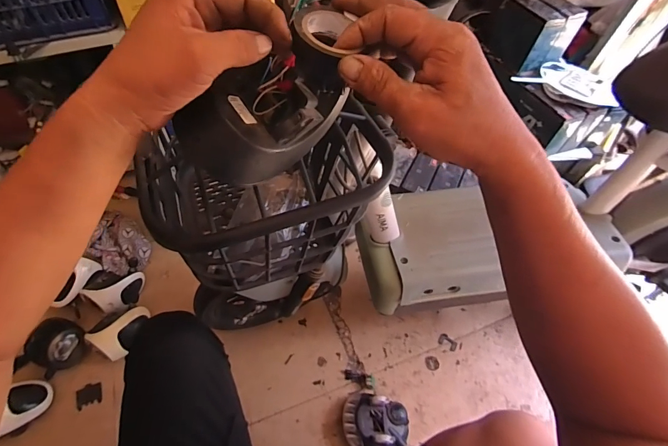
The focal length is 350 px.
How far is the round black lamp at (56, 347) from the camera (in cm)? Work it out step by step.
Edges: (21, 351), (89, 351)
Actual size ≈ 17.4 cm
Size in the image = 89 - 21 = 68 px
Depth = focal length × actual size / size in the image = 350 × 17.4 / 68 = 89.6 cm
